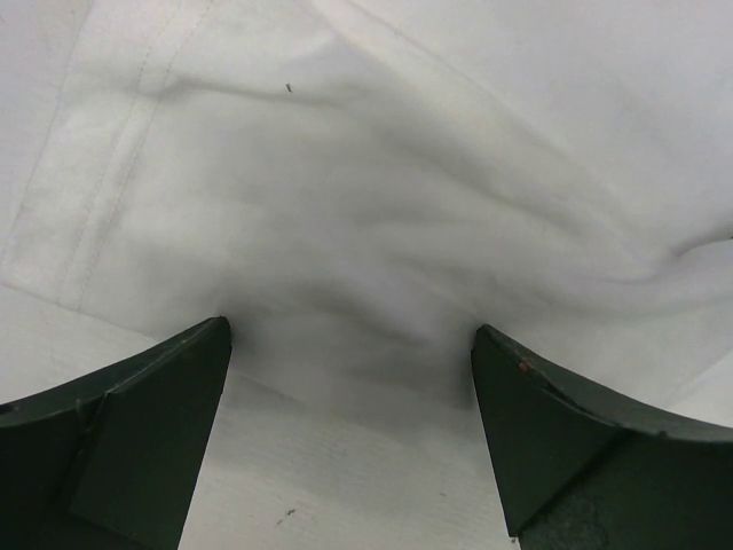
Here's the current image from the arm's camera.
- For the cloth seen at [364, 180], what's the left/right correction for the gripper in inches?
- 0.2 inches to the right
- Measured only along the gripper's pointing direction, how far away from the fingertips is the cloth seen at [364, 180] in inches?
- about 1.0 inches
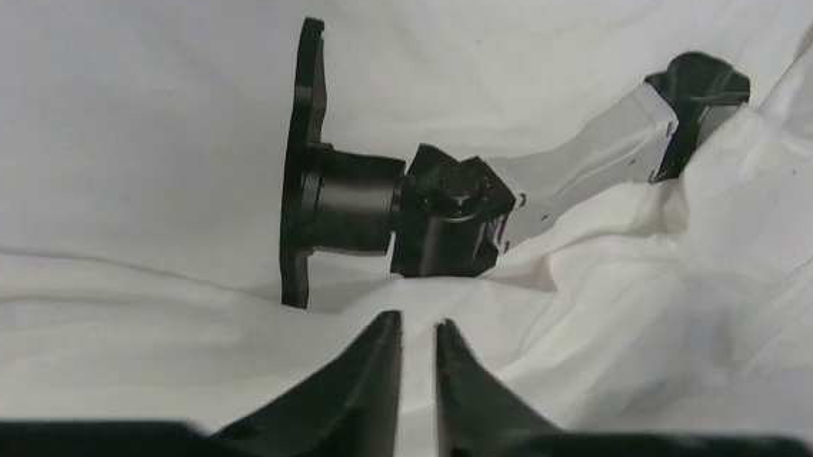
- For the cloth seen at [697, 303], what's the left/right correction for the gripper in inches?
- 6.4 inches to the right
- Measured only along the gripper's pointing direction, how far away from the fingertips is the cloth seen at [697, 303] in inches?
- about 4.6 inches
